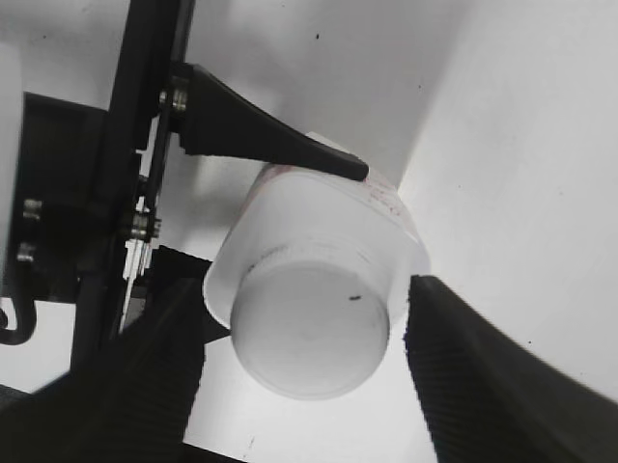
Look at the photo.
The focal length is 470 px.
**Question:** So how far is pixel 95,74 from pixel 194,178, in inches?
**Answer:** 2.5 in

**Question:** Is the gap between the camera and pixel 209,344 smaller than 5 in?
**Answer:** no

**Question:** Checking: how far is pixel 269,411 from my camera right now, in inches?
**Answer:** 10.4 in

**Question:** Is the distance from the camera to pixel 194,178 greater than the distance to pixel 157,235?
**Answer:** yes

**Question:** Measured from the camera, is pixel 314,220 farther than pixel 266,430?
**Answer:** no

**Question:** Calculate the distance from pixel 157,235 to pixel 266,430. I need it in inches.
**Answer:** 6.9 in

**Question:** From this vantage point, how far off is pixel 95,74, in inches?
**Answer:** 8.5 in

